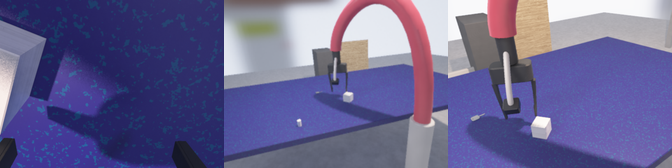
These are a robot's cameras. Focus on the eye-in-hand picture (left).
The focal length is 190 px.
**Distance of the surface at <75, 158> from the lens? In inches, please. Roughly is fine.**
6 in

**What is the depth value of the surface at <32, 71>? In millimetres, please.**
108 mm

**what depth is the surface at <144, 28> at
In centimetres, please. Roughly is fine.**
12 cm

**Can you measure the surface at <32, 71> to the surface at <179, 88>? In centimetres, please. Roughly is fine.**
10 cm

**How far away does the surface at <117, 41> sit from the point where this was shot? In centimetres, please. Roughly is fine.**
12 cm

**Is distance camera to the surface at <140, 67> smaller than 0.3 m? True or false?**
true

